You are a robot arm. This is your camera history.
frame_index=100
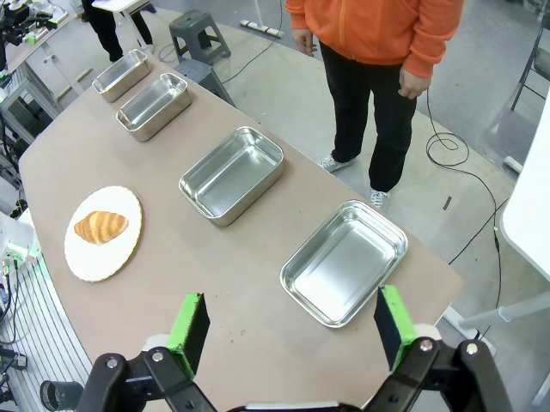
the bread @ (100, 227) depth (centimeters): 56.9
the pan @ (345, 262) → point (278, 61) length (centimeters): 205.9
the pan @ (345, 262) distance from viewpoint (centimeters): 49.9
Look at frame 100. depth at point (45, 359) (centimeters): 64.7
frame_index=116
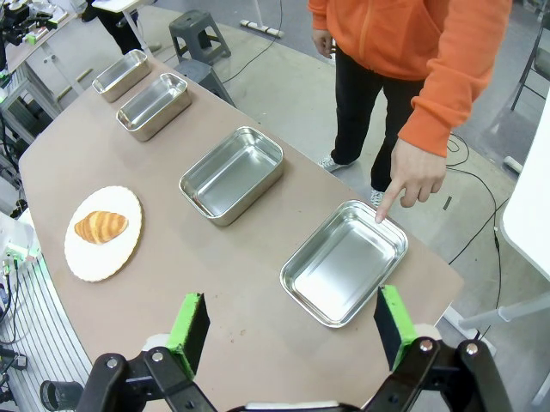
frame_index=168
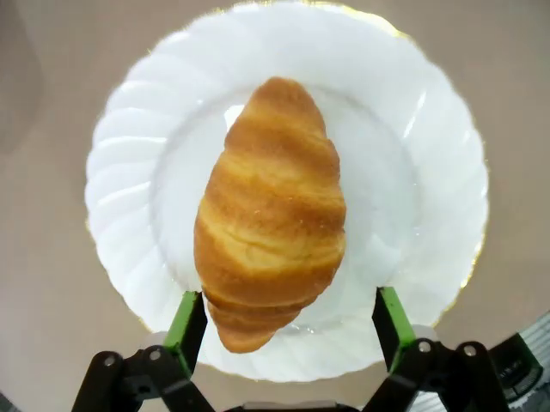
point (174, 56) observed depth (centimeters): 12.5
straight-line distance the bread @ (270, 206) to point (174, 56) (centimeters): 8.4
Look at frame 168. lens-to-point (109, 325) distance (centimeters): 20.6
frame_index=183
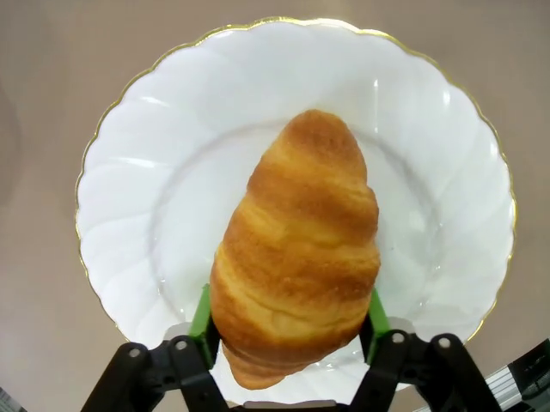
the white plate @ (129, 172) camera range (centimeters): 12.5
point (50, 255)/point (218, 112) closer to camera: point (218, 112)
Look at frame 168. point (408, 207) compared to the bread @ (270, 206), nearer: bread @ (270, 206)
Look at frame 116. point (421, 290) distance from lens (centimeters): 45.5
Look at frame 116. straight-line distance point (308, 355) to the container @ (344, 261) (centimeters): 16.2
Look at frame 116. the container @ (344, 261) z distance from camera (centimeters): 49.9
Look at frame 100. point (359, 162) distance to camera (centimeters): 162.5
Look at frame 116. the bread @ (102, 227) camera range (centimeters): 57.0
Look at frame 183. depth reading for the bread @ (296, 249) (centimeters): 9.4
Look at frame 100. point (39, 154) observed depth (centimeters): 79.9
